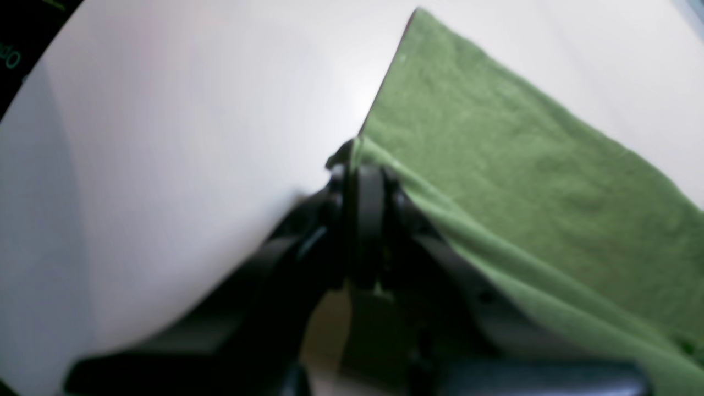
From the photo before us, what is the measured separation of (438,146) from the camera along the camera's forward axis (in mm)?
239

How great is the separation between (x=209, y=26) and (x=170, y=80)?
0.169 feet

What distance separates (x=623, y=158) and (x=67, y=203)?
450 mm

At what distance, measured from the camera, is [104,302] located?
0.192 meters

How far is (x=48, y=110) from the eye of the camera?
0.196 m

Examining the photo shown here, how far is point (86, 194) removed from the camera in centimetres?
19.7

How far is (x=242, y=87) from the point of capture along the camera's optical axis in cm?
22.8

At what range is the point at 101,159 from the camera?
0.659 feet

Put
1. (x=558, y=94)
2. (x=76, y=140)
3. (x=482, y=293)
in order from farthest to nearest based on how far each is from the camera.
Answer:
1. (x=558, y=94)
2. (x=76, y=140)
3. (x=482, y=293)

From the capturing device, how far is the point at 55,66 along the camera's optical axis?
19.9 cm

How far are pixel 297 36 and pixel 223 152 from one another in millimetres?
112

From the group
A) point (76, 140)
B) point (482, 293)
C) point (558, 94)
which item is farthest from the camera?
point (558, 94)

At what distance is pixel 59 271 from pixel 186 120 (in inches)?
5.00

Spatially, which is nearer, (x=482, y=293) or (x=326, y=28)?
(x=482, y=293)

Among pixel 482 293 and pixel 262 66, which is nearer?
pixel 482 293

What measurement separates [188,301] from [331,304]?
0.097 meters

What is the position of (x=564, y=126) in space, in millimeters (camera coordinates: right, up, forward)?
(187, 68, 269)

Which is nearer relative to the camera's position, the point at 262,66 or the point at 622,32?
the point at 262,66

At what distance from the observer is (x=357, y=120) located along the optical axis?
0.245 metres

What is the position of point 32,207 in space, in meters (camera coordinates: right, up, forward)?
(-0.210, -0.004, 0.189)

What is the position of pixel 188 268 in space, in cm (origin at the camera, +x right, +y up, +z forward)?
(-11.7, -4.6, 20.6)

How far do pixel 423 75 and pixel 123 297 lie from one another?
0.274m

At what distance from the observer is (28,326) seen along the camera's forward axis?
18.2 cm
